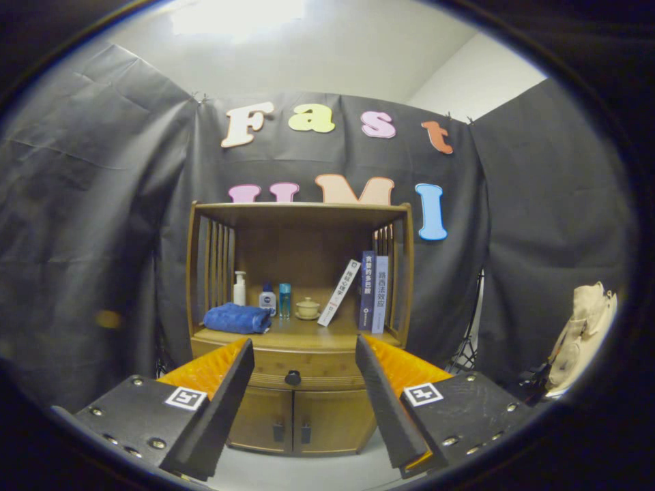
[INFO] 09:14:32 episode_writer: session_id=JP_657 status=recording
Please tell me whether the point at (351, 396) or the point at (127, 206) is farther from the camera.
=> point at (127, 206)
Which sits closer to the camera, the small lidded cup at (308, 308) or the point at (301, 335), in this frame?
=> point at (301, 335)
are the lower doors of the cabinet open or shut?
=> The lower doors are shut.
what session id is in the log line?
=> JP_657
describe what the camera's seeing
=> A two-jawed gripper faces a wooden cabinet holding bottles, a blue cloth, a lidded cup and books, with black drapes and colourful letters behind it.
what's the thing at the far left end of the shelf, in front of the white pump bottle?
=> a blue folded cloth
